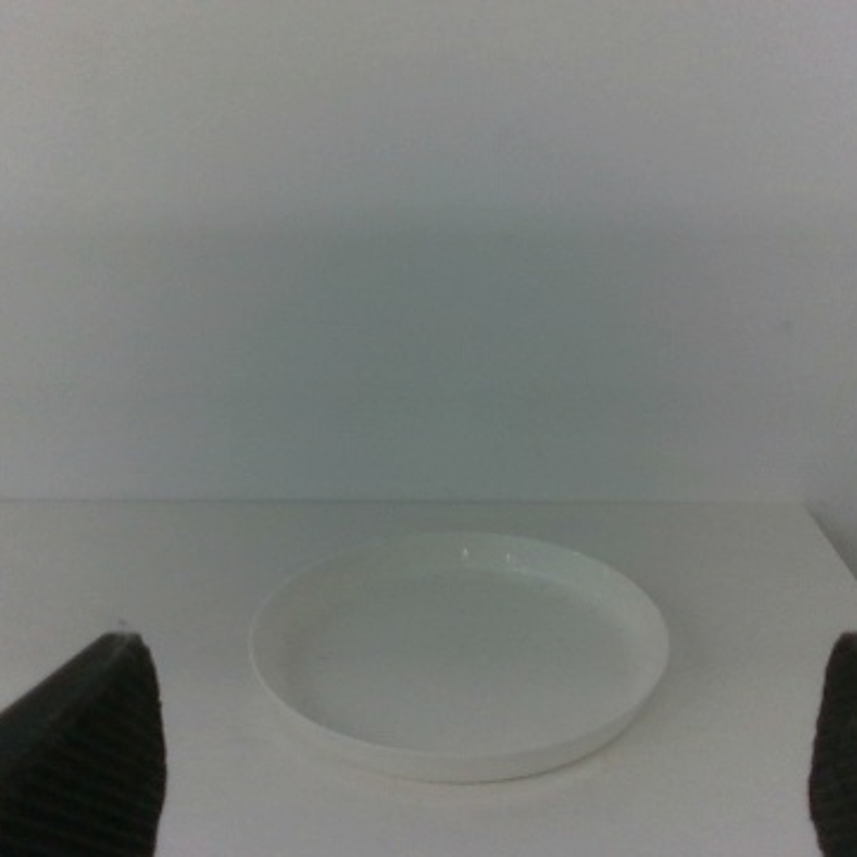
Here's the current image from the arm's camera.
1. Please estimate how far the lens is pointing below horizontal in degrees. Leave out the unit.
20
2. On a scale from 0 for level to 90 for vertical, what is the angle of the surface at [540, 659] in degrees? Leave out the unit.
1
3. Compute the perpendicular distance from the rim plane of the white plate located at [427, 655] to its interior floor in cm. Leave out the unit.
1.6
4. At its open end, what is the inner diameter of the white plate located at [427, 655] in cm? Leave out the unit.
18.1
